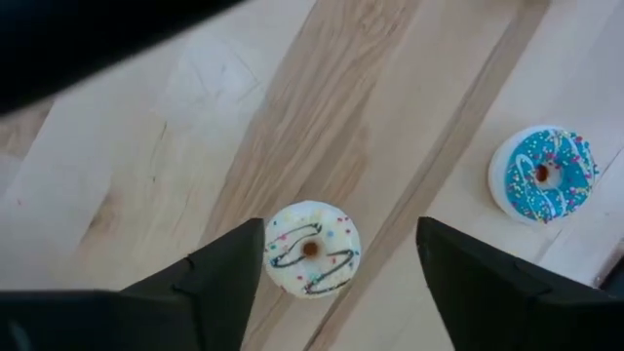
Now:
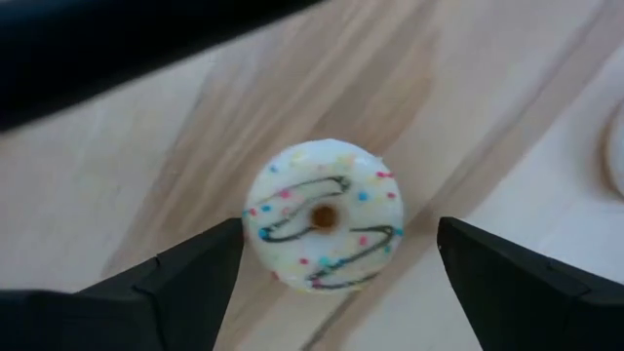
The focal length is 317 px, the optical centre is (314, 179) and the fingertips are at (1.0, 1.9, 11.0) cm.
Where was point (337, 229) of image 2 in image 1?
[318, 255]
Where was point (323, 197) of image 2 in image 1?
[306, 237]
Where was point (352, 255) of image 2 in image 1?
[329, 271]
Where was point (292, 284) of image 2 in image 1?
[294, 293]
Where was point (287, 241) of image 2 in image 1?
[288, 266]
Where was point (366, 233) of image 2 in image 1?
[335, 256]
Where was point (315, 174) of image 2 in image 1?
[300, 223]
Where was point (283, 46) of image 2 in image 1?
[274, 143]
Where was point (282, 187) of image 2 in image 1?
[281, 233]
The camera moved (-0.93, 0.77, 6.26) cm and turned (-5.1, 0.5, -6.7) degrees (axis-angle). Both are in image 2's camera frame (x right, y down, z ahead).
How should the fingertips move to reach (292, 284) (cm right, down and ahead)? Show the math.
In image 1: (294, 293)
Lens distortion: small
With the camera's turn undone = (294, 293) rotated by (5.1, -0.5, 6.7) degrees = (281, 259)
Disparity in y = 259 - 284 = -25 px
Pixels from centre = 259 - 179 = 80 px
Depth = (focal length · move down - pixels from centre · move ahead) / disparity = (317 · 0.77 - 80 · 6.26) / (-25) = (244.09 - 500.8) / (-25) = -256.71 / (-25) = 10.3 cm
Right of the camera = (x - centre x) · depth / focal length = (292 - 314) · 10.3 / 317 = -0.7 cm
Down from the camera = (y - centre y) · depth / focal length = (284 - 179) · 10.3 / 317 = 3.4 cm
From the fingertips = (right, down, depth) - fingertips = (-0.7, 3.4, 10.3) - (1.0, 1.9, 11.0) = (-1.7, 1.5, -0.7) cm
Between the fingers? maybe
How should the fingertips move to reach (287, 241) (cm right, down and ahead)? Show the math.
In image 1: (288, 266)
Lens distortion: small, but the point shifts too little to triangulate reliably
Estimated depth ≈ 9.9 cm
Right of the camera = (x - centre x) · depth / focal length = (287 - 314) · 9.9 / 317 = -0.8 cm
Down from the camera = (y - centre y) · depth / focal length = (241 - 179) · 9.9 / 317 = 1.9 cm
From the fingertips = (right, down, depth) - fingertips = (-0.8, 1.9, 9.9) - (1.0, 1.9, 11.0) = (-1.8, 0.0, -1.1) cm
Between the fingers? yes
